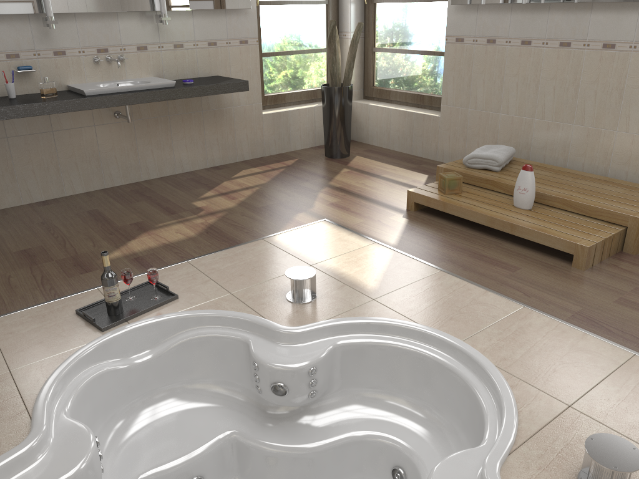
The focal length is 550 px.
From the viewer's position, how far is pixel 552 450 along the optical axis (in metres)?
1.75

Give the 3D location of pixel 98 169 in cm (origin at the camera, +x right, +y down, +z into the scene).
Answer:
(-173, -55, 435)

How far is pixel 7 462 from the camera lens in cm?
173

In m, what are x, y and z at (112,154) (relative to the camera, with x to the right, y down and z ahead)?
(-1.64, -0.67, 4.37)

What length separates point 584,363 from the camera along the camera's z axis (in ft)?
7.11

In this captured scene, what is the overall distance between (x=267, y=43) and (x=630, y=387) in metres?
4.23

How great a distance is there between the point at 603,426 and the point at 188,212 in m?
2.85

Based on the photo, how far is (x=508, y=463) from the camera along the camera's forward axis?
5.60 ft

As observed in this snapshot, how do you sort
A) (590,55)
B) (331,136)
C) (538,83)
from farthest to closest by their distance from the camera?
1. (331,136)
2. (538,83)
3. (590,55)

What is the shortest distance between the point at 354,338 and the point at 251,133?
123 inches

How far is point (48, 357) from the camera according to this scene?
228 centimetres

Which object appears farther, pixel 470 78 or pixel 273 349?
pixel 470 78

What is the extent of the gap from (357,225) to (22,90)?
2523mm

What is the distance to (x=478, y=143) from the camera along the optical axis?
15.1ft

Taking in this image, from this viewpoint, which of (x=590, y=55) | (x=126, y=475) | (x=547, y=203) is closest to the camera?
(x=126, y=475)

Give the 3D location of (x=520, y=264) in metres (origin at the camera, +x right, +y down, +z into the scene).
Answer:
(1.09, 0.13, 3.00)

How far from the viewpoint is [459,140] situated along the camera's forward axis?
475cm

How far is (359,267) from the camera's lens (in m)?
3.00

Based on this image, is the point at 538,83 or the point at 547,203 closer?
the point at 547,203

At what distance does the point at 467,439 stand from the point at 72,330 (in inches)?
69.1

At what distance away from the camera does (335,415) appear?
2.48 metres

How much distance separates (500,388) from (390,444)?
0.60 meters

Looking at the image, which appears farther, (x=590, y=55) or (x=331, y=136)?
(x=331, y=136)
